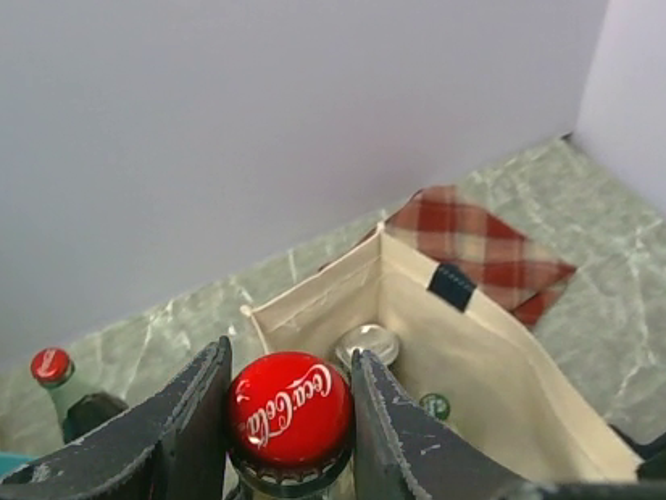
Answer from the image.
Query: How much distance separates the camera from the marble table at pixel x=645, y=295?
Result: The depth of the marble table at pixel x=645, y=295 is 31.7 in.
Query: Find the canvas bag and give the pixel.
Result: x=499, y=378
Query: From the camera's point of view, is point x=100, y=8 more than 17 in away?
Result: yes
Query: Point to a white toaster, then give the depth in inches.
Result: I can't see the white toaster here.
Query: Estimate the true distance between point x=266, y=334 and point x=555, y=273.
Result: In the real scene, point x=266, y=334 and point x=555, y=273 are separated by 17.3 in, point to point.
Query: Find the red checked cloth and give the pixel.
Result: x=484, y=257
